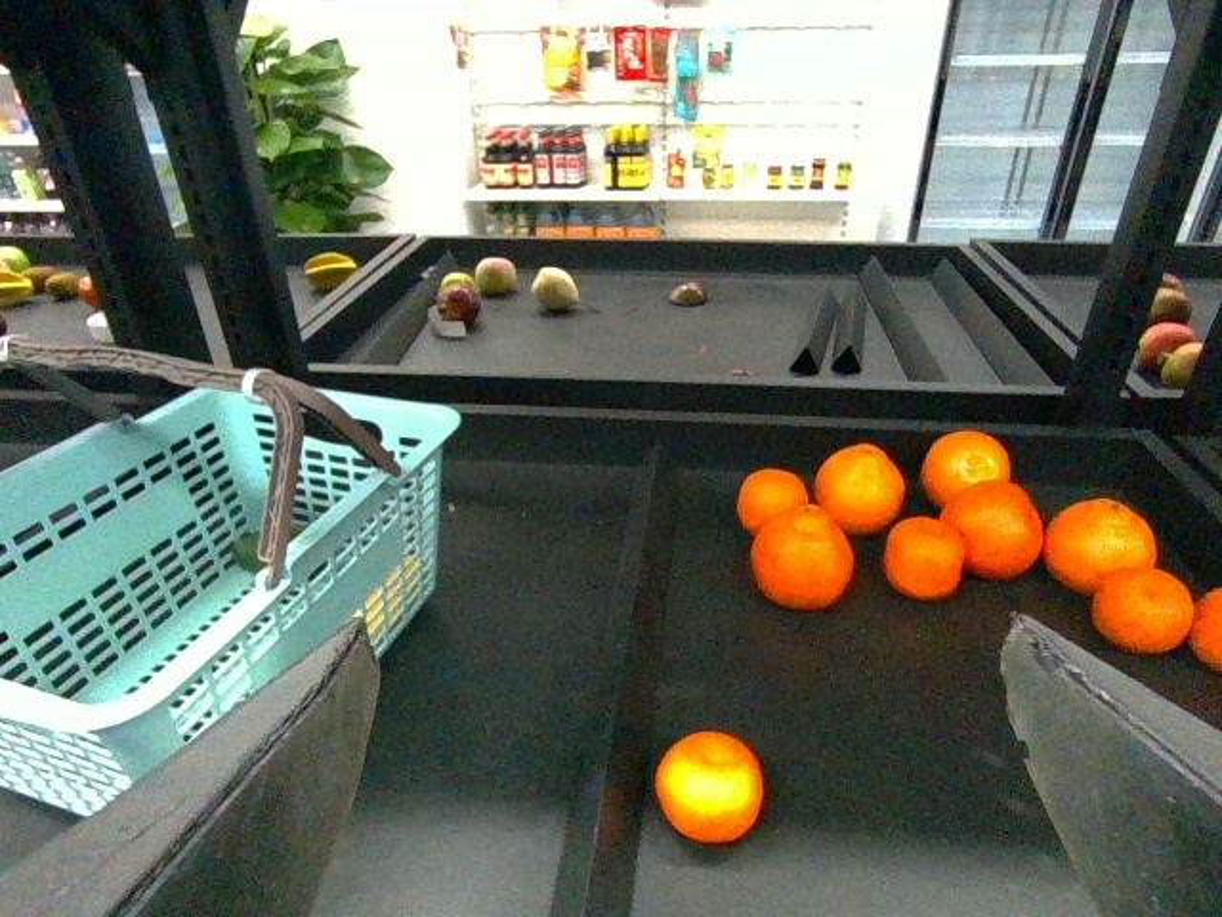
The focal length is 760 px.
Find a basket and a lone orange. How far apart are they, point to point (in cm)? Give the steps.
Basket: at (115, 575), depth ≈ 65.4 cm
Lone orange: at (707, 784), depth ≈ 51.0 cm
Offset across the image ≈ 50.9 cm
Depth offset = 65.4 - 51.0 = 14.4 cm
Total distance = √(offset across the image² + depth offset²) = √(50.9² + 14.4²) = 52.9 cm
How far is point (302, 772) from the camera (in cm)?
8.0
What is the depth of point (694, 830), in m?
0.508
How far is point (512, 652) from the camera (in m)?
0.684
